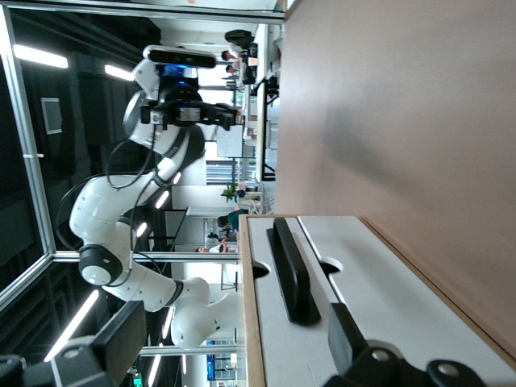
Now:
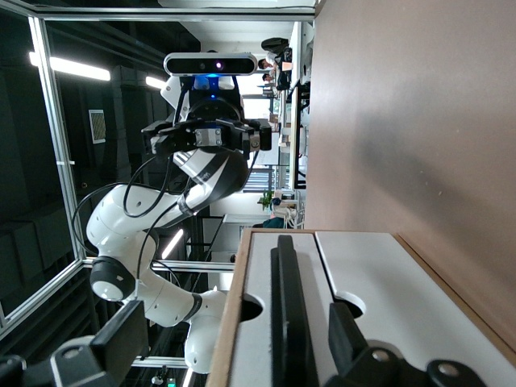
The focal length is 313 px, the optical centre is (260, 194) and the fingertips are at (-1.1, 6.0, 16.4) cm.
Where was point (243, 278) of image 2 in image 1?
[250, 251]
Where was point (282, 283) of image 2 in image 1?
[286, 249]
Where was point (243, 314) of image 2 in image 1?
[255, 275]
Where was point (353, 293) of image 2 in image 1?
[333, 257]
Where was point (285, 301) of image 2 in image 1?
[291, 260]
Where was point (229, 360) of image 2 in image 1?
[255, 301]
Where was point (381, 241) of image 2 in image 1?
[350, 222]
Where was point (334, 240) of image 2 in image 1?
[313, 222]
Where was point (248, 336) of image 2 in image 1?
[264, 287]
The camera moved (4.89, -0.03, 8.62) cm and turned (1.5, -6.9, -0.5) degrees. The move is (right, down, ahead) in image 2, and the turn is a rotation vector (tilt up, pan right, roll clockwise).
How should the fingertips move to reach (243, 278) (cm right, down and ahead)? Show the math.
Match in image 1: (250, 251)
Lens distortion: small
Without the rotation = (250, 251) rotated by (-1.5, 6.9, 0.5) degrees = (287, 260)
Parallax in x = 287 - 243 = 44 px
Pixels from centre = 287 - 260 = 27 px
Depth = (focal length · move right - pixels from centre · move ahead) / parallax = (313 · 4.89 - 27 · 8.62) / 44 = (1530.57 - 232.74) / 44 = 1297.83 / 44 = 29.5 cm
Right of the camera = (x - centre x) · depth / focal length = (243 - 260) · 29.5 / 313 = -1.6 cm
Down from the camera = (y - centre y) · depth / focal length = (278 - 194) · 29.5 / 313 = 7.9 cm
From the fingertips = (right, down, depth) - fingertips = (-1.6, 7.9, 29.5) - (-1.1, 6.0, 16.4) = (-0.5, 1.9, 13.1) cm
Is that point where the fingertips would close? no
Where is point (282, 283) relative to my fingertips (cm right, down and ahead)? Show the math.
Match in image 1: (286, 249)
Lens distortion: small
Without the rotation = (286, 249) rotated by (-1.5, 6.9, 0.5) degrees = (324, 259)
Parallax in x = 324 - 282 = 42 px
Pixels from centre = 324 - 260 = 64 px
Depth = (focal length · move right - pixels from centre · move ahead) / parallax = (313 · 4.89 - 64 · 8.62) / 42 = (1530.57 - 551.68) / 42 = 978.89 / 42 = 23.3 cm
Right of the camera = (x - centre x) · depth / focal length = (282 - 260) · 23.3 / 313 = 1.6 cm
Down from the camera = (y - centre y) · depth / focal length = (283 - 194) · 23.3 / 313 = 6.6 cm
From the fingertips = (right, down, depth) - fingertips = (1.6, 6.6, 23.3) - (-1.1, 6.0, 16.4) = (2.7, 0.6, 6.9) cm
Is that point where the fingertips would close? no
